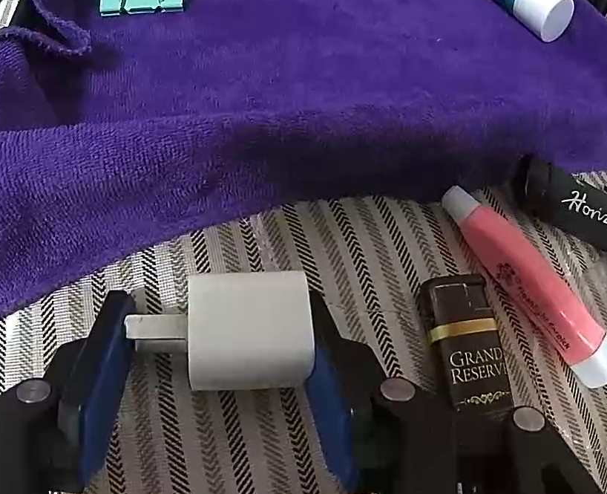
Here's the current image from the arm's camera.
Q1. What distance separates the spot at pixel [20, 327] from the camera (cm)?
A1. 11.2 cm

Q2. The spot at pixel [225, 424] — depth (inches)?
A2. 4.4 in

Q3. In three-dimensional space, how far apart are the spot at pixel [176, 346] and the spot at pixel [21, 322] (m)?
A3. 0.049 m

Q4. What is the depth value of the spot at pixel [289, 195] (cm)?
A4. 14.2 cm

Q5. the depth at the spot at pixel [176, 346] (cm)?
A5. 11.0 cm

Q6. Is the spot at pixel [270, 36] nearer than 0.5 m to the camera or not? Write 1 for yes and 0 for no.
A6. 1

